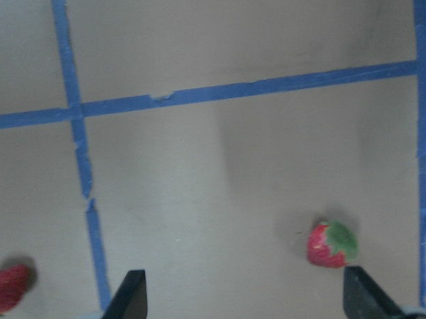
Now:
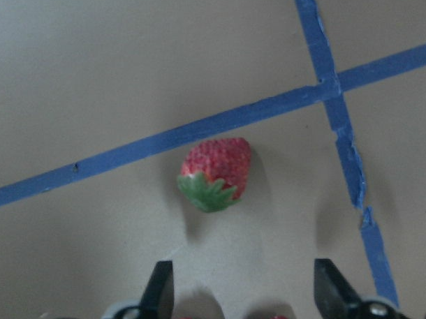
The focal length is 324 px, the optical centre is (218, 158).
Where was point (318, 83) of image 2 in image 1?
[67, 107]
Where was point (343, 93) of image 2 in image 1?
[84, 117]
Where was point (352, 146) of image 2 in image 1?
[86, 154]
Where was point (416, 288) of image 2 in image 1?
[120, 260]
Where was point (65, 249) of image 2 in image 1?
out of view
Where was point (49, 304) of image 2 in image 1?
out of view
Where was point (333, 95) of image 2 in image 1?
[77, 118]
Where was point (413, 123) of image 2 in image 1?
[127, 147]
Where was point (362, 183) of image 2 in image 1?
[90, 181]
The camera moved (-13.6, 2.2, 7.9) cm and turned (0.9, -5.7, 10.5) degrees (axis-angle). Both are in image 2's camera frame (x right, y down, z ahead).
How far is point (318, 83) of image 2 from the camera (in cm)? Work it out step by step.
Same point in image 1: (67, 107)
Lens distortion: small
Without the rotation = (67, 107) rotated by (-0.9, 5.7, -10.5) degrees = (99, 138)
Shift in x = 99 − 318 = -219 px
Pixels from centre = 99 − 218 = -119 px
Depth = (focal length × move right − pixels from centre × move ahead) / shift = (324 × (-13.6) − (-119) × 7.9) / (-219) = (-4406.4 − (-940.1)) / (-219) = -3466.3 / (-219) = 15.8 cm
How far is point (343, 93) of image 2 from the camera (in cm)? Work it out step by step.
Same point in image 1: (84, 117)
Lens distortion: small
Without the rotation = (84, 117) rotated by (-0.9, 5.7, -10.5) degrees = (116, 145)
Shift in x = 116 − 343 = -227 px
Pixels from centre = 116 − 218 = -102 px
Depth = (focal length × move right − pixels from centre × move ahead) / shift = (324 × (-13.6) − (-102) × 7.9) / (-227) = (-4406.4 − (-805.8)) / (-227) = -3600.6 / (-227) = 15.9 cm
